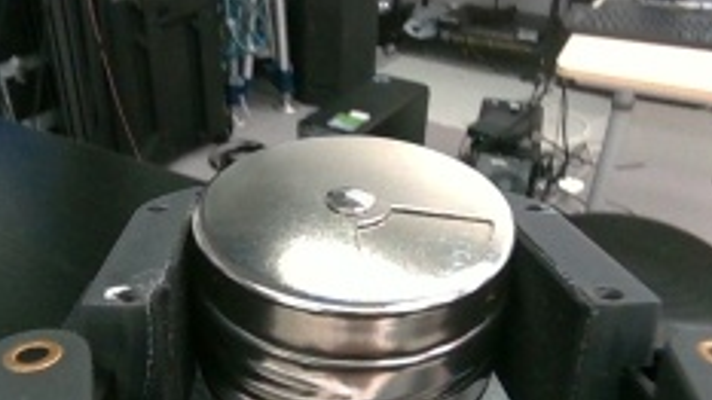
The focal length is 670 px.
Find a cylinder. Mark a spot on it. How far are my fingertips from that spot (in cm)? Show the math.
Where the fingertips would meet: pixel (330, 241), depth: about 11.2 cm
Cylinder: pixel (352, 230), depth: about 8.2 cm
Forward = object depth - fingertip depth = 8.2 - 11.2 = -3.0 cm
Right of the fingertips: about 0.0 cm
Down from the fingertips: about -0.3 cm
Distance = sqrt(forward^2 + right^2 + down^2) = sqrt((-3.0)^2 + 0.0^2 + (-0.3)^2) = 3.0 cm
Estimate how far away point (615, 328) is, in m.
0.070
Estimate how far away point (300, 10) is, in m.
2.362
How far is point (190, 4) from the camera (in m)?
1.954
